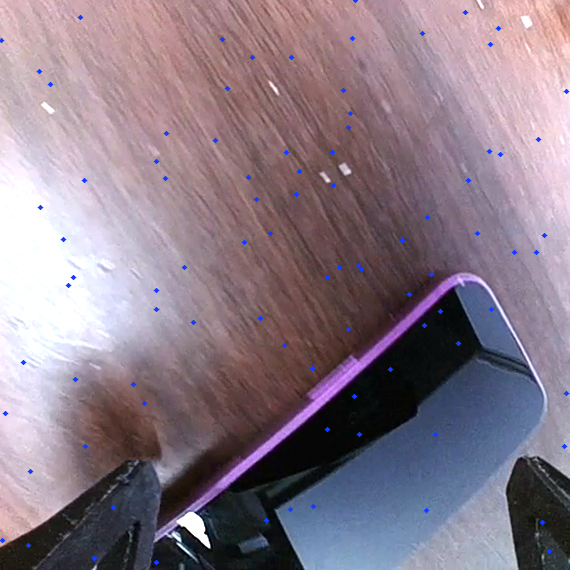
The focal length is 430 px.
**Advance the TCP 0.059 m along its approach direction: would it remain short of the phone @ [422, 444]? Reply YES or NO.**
NO.

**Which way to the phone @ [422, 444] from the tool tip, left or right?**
Right.

